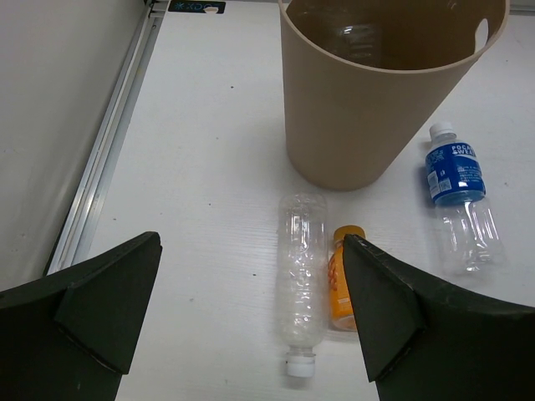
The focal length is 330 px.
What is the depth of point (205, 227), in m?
0.457
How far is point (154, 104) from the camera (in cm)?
54.3
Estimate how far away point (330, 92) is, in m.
0.275
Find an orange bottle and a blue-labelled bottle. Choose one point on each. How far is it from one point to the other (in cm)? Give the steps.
Orange bottle: pixel (343, 317), depth ≈ 35.3 cm
Blue-labelled bottle: pixel (471, 246), depth ≈ 43.4 cm
Difference in the image plane ≈ 20.2 cm
Depth difference = 43.4 - 35.3 = 8.1 cm
Total distance = √(difference in the image plane² + depth difference²) = √(20.2² + 8.1²) = 21.8 cm
